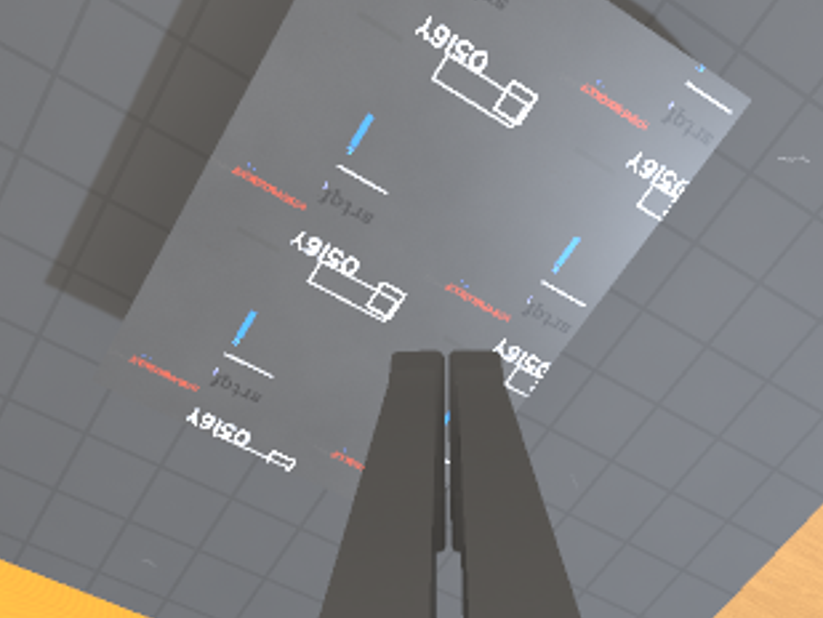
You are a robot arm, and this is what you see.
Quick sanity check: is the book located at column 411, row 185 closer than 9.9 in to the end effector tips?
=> yes
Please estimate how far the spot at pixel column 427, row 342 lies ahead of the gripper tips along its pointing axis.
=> 11.6 cm
